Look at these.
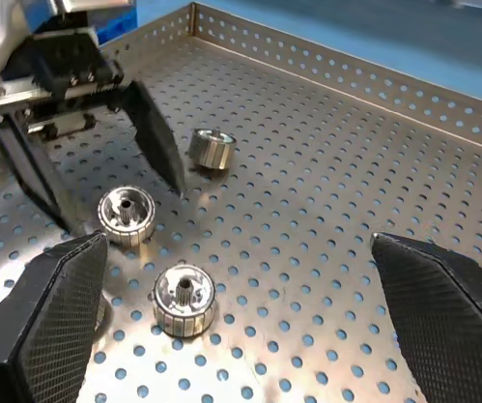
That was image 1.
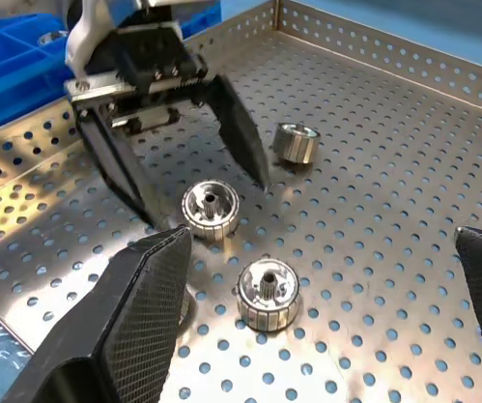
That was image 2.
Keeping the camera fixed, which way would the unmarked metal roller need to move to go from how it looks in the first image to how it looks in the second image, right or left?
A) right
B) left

A

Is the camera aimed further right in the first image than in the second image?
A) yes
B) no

A

